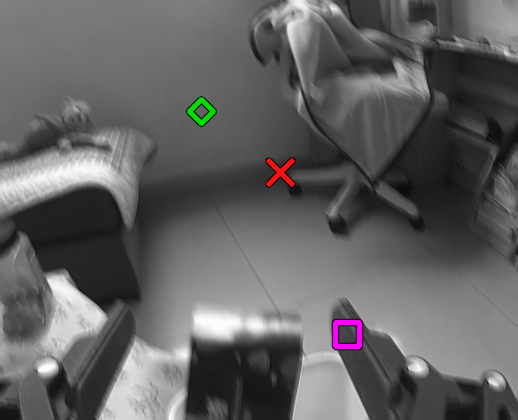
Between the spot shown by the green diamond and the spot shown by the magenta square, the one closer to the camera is the spot shown by the magenta square.
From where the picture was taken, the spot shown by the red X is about 1433 mm away.
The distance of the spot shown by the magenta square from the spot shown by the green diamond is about 1212 mm.
